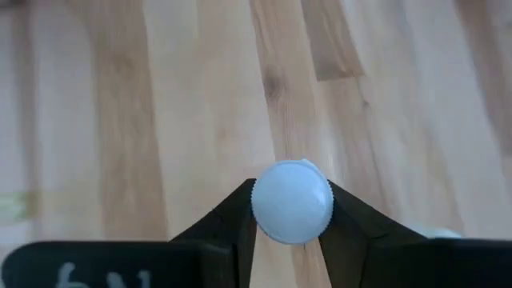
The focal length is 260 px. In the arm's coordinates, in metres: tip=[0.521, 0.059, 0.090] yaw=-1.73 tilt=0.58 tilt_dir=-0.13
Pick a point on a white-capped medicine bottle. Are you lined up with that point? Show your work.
White-capped medicine bottle: pixel (292, 200)
Where the gripper would land: (284, 190)
Gap right in the image ≈ 0.002 m
Gap up in the image ≈ -0.005 m
Image right, in the arm's axes = (cos(yaw), sin(yaw)) = (cos(-1.73), sin(-1.73)) = (-0.159, -0.987)
Image up, in the arm's axes = (-sin(yaw), cos(yaw)) = (0.987, -0.159)
Move = gap right * image right + gap up * image up = 0.002 * (-0.159, -0.987) + (-0.005) * (0.987, -0.159) = (-0.005, -0.001) m
Goal = tip + move = (0.521, 0.059) + (-0.005, -0.001) = (0.516, 0.058) m
Distance to move = sqrt((-0.005)^2 + (-0.001)^2) = 0.005 m
Lined up (within 0.02 m)? 0.005 < 0.02, so yes
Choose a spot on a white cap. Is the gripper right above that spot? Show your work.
White cap: pixel (264, 220)
Where the gripper would land: (284, 190)
Gap right in the image ≈ -0.008 m
Gap up in the image ≈ -0.011 m
Image right, in the arm's axes = (cos(yaw), sin(yaw)) = (cos(-1.73), sin(-1.73)) = (-0.159, -0.987)
Image up, in the arm's axes = (-sin(yaw), cos(yaw)) = (0.987, -0.159)
Move = gap right * image right + gap up * image up = -0.008 * (-0.159, -0.987) + (-0.011) * (0.987, -0.159) = (-0.010, 0.010) m
Goal = tip + move = (0.521, 0.059) + (-0.010, 0.010) = (0.511, 0.069) m
Distance to move = sqrt((-0.010)^2 + 0.010^2) = 0.014 m
Lined up (within 0.02 m)? 0.014 < 0.02, so yes
